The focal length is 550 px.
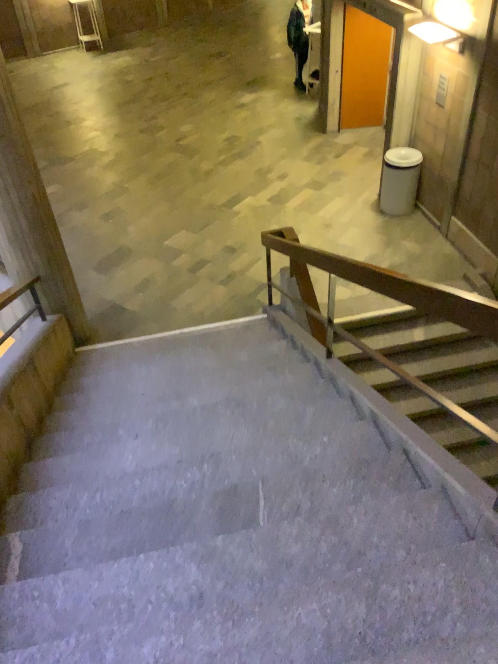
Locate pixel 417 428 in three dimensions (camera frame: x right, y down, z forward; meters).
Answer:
(0.80, 0.49, 2.61)

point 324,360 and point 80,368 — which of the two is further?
point 80,368

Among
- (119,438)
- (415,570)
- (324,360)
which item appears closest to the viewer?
(415,570)

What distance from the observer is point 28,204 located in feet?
15.2

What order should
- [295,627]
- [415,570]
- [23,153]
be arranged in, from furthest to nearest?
[23,153], [415,570], [295,627]

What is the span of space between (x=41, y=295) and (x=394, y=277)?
11.6 feet

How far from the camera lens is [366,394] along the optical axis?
3.03 m

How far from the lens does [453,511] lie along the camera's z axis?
215 centimetres

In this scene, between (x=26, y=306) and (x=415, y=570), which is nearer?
(x=415, y=570)

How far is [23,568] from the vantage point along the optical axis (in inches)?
86.7

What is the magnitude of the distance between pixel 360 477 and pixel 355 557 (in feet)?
1.81

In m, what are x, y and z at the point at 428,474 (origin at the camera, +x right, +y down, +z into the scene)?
(0.77, 0.64, 2.36)

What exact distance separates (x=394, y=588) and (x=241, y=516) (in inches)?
28.7

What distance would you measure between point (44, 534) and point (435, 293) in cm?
191

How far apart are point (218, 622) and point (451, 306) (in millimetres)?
1344

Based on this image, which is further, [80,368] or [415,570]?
[80,368]

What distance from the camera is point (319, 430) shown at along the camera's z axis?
294 cm

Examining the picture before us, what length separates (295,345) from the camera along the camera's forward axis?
14.5 ft

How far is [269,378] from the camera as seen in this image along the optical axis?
3797 millimetres

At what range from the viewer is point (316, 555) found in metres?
2.00

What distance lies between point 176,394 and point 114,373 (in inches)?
33.4

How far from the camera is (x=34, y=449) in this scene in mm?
3223

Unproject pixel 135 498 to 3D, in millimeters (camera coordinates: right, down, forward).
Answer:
(-525, 804, 2561)
